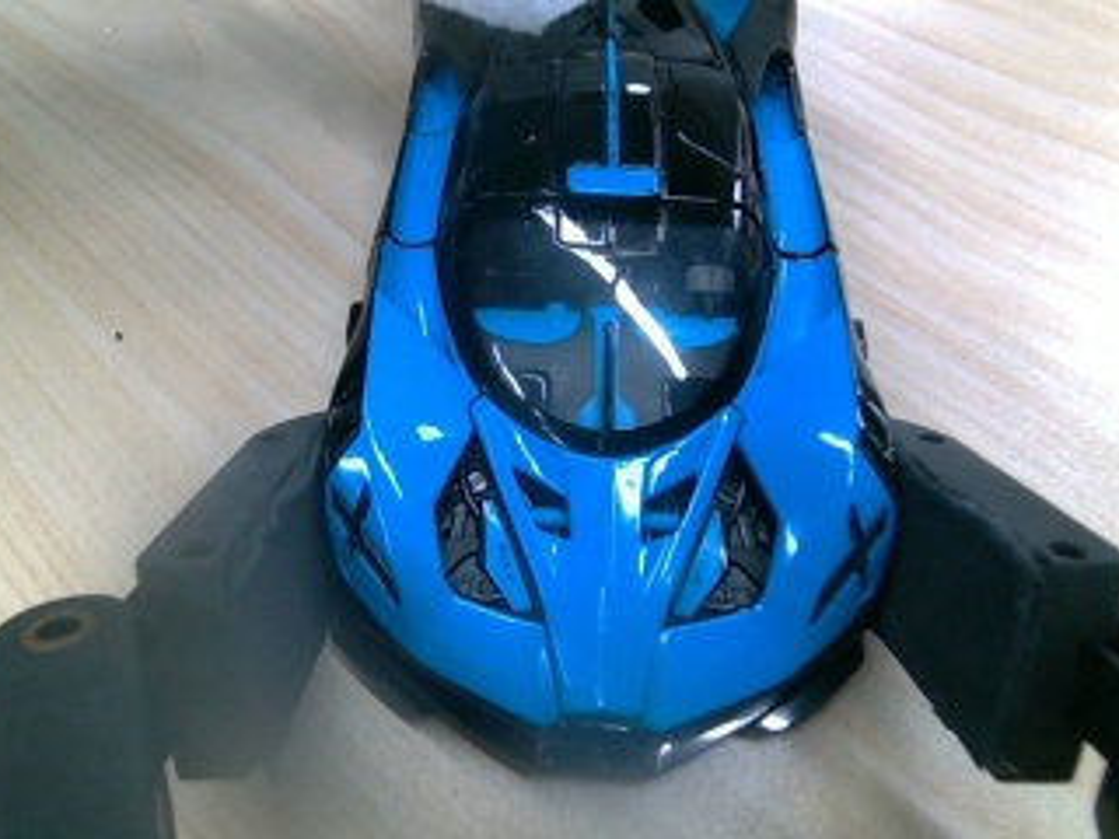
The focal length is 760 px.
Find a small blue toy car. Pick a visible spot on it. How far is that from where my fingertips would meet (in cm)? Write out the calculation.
Where the fingertips would meet: pixel (587, 462), depth ≈ 11.2 cm
Small blue toy car: pixel (606, 463), depth ≈ 8.8 cm
Ahead = object depth − fingertip depth = 8.8 − 11.2 = -2.4 cm
Right of the fingertips ≈ 0.0 cm
Down from the fingertips ≈ -0.1 cm
Distance = √(ahead² + right² + down²) = √((-2.4)² + 0.0² + (-0.1)²) = 2.4 cm
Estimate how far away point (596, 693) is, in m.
0.080
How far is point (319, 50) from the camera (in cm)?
16.4
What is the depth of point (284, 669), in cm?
6.9
